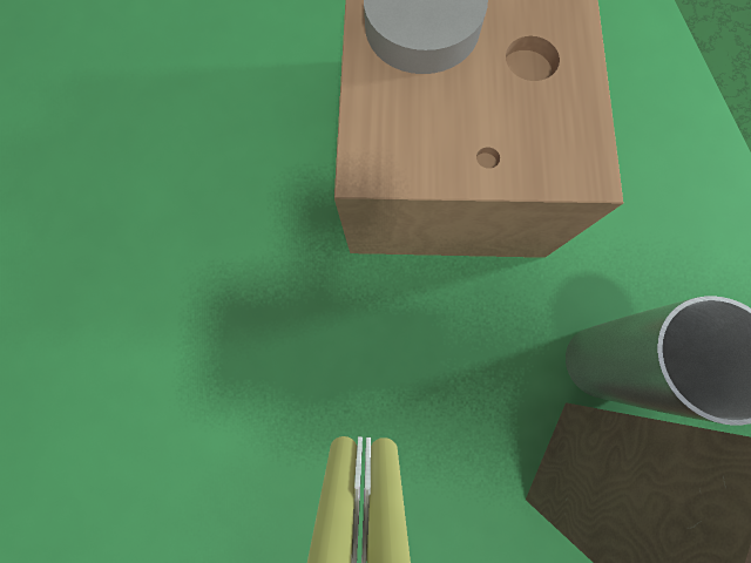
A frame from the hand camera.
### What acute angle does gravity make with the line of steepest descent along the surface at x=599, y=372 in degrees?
3 degrees

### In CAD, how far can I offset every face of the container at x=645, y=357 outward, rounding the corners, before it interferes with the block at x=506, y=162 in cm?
4 cm

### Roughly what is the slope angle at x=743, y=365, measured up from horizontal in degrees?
89 degrees

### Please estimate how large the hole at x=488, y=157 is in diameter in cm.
1 cm

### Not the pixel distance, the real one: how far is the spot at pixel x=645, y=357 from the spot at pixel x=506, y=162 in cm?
9 cm

